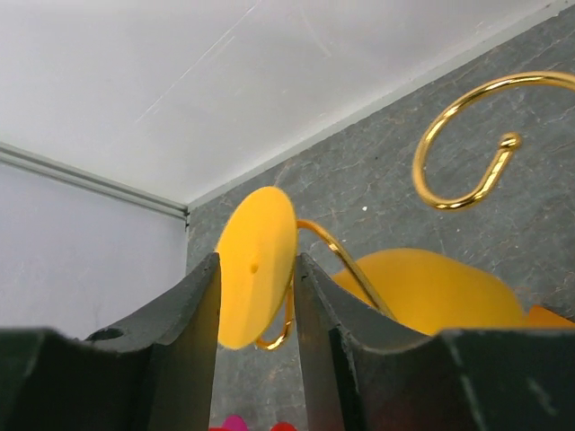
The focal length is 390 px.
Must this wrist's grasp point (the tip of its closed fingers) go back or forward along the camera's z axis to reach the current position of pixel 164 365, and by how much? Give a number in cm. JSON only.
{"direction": "back", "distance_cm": 8.9}

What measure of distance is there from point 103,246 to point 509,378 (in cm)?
87.6

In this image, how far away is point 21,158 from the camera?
2.333 ft

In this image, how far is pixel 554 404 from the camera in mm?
32

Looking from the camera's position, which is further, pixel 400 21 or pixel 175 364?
pixel 400 21

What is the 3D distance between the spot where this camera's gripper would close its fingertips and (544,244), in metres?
0.366

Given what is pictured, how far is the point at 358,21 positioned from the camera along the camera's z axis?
0.494 meters

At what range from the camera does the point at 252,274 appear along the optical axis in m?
0.170

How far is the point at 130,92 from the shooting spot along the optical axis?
1.933 ft

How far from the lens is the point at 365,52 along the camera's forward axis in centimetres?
53.9

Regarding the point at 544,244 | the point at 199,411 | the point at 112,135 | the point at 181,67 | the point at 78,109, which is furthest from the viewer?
the point at 112,135

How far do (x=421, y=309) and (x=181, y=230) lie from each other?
813 millimetres

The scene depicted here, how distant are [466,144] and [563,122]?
96 millimetres

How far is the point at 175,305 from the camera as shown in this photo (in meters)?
0.091

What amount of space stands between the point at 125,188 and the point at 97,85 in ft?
1.044

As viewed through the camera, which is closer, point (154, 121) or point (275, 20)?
point (275, 20)

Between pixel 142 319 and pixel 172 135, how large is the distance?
65.8cm

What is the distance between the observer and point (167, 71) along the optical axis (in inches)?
21.86

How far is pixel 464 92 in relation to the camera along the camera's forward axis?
0.508 meters

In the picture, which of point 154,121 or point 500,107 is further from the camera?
point 154,121

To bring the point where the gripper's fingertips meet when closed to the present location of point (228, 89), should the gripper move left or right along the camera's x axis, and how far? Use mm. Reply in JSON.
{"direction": "left", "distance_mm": 80}

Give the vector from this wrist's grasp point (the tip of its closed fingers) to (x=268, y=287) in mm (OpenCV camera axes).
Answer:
(4, 13, 11)

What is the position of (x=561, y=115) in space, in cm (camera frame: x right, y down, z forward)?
(28.5, -10.5, 42.3)

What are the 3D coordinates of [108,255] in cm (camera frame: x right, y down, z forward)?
(-38.4, 8.6, 80.5)

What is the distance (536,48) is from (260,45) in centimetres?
32.9

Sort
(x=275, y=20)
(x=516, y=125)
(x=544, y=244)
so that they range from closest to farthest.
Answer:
1. (x=544, y=244)
2. (x=516, y=125)
3. (x=275, y=20)

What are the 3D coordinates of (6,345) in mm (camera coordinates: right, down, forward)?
(-25, 11, 32)
